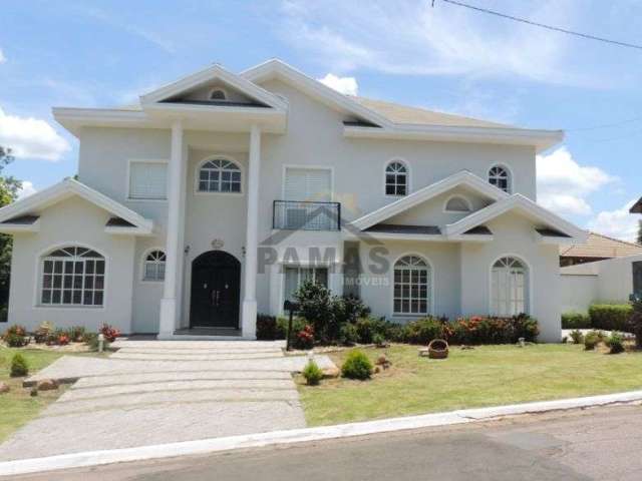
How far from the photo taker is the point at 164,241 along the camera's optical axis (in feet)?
56.7

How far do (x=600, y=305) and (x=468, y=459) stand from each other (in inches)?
776

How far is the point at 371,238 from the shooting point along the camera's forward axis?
55.8 feet

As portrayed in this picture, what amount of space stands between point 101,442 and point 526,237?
13.9 meters

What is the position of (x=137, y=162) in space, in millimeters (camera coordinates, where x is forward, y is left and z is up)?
(17844, 5893, 2503)

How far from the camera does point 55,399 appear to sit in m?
9.40

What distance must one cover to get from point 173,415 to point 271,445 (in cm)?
217

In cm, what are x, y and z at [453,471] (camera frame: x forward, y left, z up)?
(556, -133, -232)

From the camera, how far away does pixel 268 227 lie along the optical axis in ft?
58.0

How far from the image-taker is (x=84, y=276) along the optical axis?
16.7m

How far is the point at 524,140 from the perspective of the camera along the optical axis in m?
18.8

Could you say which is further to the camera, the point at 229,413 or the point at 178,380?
the point at 178,380

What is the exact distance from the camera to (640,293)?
1950cm

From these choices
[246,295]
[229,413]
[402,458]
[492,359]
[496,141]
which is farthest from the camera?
[496,141]

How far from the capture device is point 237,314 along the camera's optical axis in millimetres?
17859

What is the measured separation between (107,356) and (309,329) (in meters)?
4.99

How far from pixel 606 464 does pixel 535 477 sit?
0.92 meters

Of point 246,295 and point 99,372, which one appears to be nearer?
point 99,372

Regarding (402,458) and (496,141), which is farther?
(496,141)

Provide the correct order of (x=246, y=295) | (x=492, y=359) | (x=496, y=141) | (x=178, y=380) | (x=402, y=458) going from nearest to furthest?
(x=402, y=458), (x=178, y=380), (x=492, y=359), (x=246, y=295), (x=496, y=141)

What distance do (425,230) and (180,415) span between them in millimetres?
10663

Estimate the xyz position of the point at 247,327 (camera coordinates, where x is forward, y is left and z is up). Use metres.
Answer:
(15.72, 2.09, -2.46)

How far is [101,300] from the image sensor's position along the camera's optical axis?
54.7 feet
